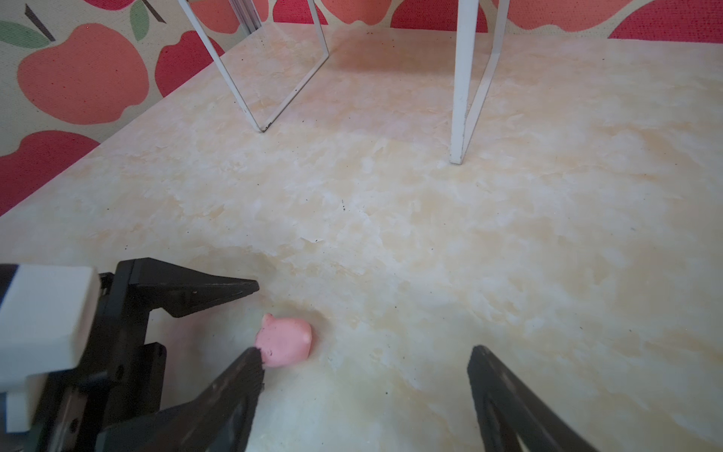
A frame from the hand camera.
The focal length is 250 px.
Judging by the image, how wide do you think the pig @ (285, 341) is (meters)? 0.044 m
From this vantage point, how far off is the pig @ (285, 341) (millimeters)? 187 mm
